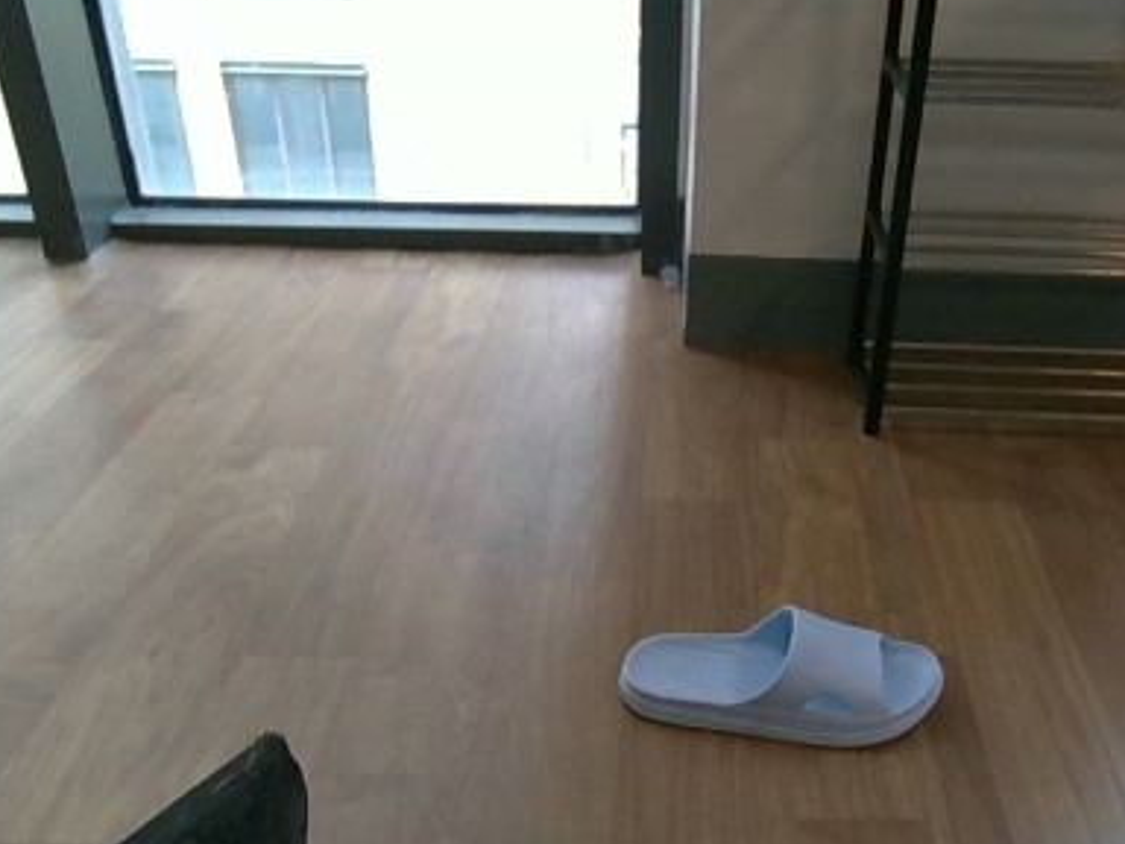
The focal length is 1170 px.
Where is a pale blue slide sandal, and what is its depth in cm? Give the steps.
Pixel: (812, 678)
Endpoints: (631, 651), (938, 695)
Size in pixels = √((938 - 631)² + (695 - 651)²) = 310 px
Physical size ≈ 22.6 cm
Depth = focal length · physical size / size in pixels = 1170 · 22.6 / 310 = 85.3 cm
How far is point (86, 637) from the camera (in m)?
0.927
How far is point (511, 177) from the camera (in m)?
1.884
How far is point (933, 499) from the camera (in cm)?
112.8
